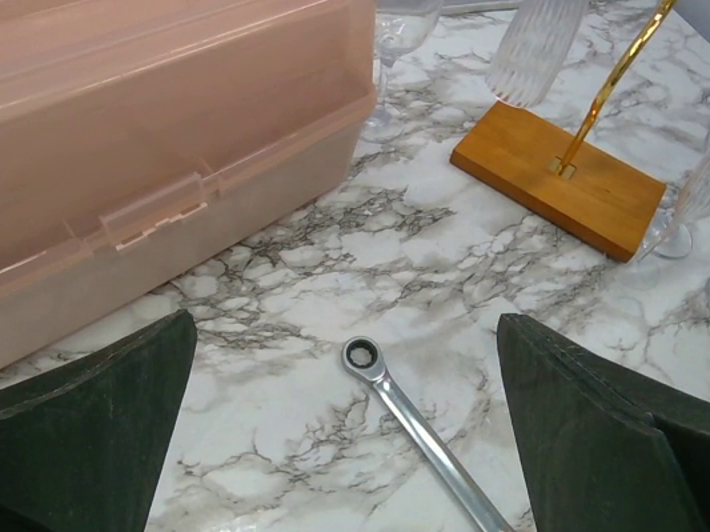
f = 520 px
Query: Estimate how far from the lens point x=538, y=151 is.
A) 178 mm
B) 318 mm
C) 1009 mm
D) 566 mm
Result: D
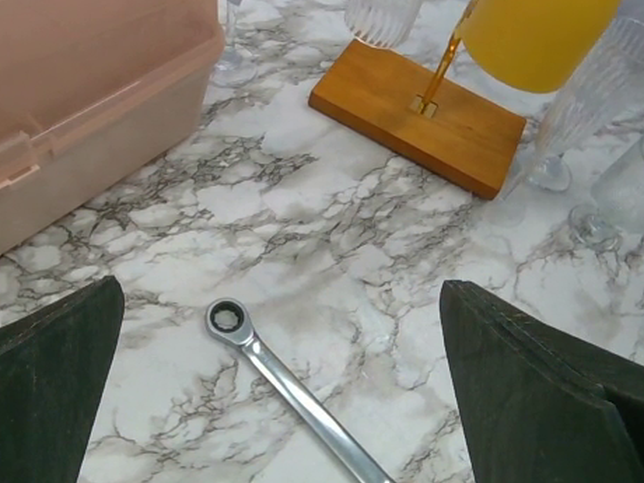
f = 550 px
Query: Estimate how far from the lens point x=304, y=325 is.
A) 173 mm
B) 277 mm
C) 442 mm
Result: C
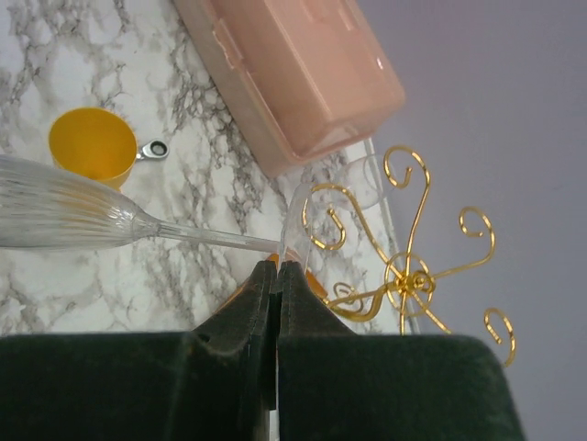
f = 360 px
Query: Estimate how far from the lens point x=229, y=318 is.
A) 87 mm
B) 42 mm
C) 20 mm
Result: A
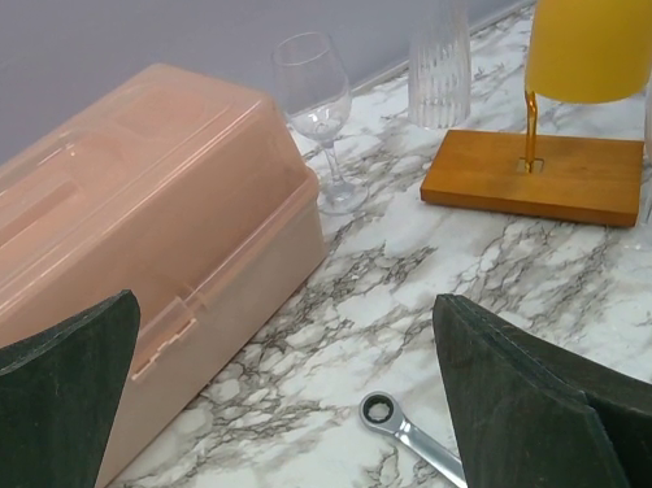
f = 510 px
Query: Estimate how far from the lens point x=212, y=217 is.
A) 837 mm
B) 290 mm
C) 588 mm
D) 413 mm
Result: D
